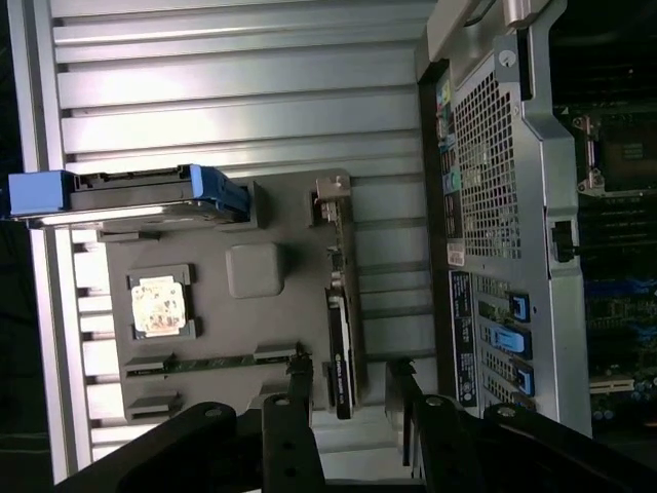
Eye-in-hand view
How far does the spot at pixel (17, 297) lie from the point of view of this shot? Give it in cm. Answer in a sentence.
That's 115.4 centimetres.
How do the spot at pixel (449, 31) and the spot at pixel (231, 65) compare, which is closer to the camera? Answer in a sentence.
I'd say the spot at pixel (449, 31).
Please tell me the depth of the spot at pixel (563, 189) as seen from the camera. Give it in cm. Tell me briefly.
Roughly 19.3 centimetres from the viewpoint.
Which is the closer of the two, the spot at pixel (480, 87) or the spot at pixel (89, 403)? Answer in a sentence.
I'd say the spot at pixel (480, 87).
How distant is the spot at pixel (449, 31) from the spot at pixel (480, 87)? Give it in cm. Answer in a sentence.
I'd say 4.5 centimetres.
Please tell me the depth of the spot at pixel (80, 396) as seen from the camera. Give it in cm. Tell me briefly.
Approximately 36.1 centimetres.
